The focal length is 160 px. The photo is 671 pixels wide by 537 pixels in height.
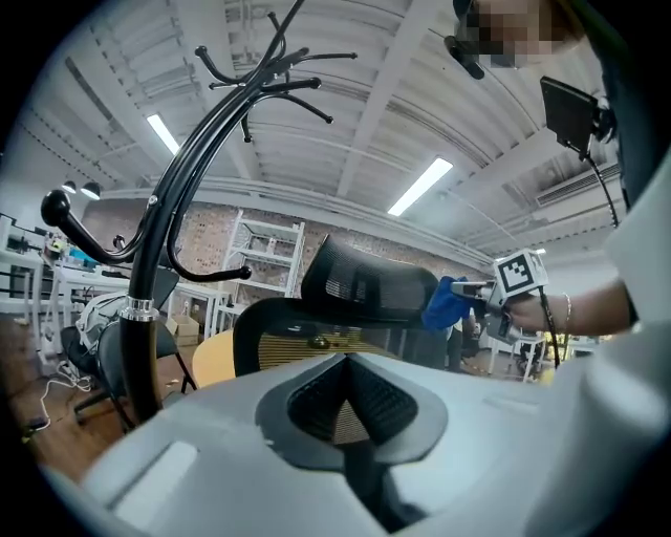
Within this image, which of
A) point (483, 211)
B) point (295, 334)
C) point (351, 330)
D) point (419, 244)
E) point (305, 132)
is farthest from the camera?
point (419, 244)

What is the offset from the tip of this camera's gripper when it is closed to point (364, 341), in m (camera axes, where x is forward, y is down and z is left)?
(0.198, 0.087, -0.040)

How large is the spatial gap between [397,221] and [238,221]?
268.9 cm

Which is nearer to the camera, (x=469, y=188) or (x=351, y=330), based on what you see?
(x=351, y=330)

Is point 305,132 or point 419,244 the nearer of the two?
point 305,132

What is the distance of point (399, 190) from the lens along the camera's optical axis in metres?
2.415

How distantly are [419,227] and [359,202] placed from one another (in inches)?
50.33

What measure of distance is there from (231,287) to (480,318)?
309.6cm

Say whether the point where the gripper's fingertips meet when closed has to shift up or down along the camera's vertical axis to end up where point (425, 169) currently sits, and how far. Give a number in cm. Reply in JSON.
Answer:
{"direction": "up", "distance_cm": 110.9}

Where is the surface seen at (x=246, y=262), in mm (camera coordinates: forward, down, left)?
(2535, -178, 1644)

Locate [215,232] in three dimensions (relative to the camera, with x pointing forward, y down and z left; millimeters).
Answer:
(2490, -767, 2366)

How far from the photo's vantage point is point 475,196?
1.984 m

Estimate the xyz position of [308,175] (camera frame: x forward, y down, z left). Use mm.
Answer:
(2471, -1689, 557)

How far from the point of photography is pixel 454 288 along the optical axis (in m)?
0.316

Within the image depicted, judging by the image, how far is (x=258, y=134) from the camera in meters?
1.661

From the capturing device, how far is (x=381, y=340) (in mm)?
324

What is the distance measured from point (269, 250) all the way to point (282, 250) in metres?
0.510

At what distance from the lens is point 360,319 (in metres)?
0.315

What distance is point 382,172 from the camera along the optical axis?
6.954ft

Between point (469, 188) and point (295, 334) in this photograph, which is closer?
point (295, 334)

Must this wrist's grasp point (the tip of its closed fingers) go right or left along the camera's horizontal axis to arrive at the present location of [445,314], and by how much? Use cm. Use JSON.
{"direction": "right", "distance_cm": 24.4}

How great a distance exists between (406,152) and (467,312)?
223.5 centimetres

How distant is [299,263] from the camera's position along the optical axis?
2.749 metres

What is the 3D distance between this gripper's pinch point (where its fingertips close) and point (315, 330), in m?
0.179

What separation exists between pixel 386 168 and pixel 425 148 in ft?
2.039

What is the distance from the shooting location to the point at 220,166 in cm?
214.0

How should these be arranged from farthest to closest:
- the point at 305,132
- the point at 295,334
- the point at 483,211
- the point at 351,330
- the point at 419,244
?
1. the point at 419,244
2. the point at 483,211
3. the point at 305,132
4. the point at 351,330
5. the point at 295,334
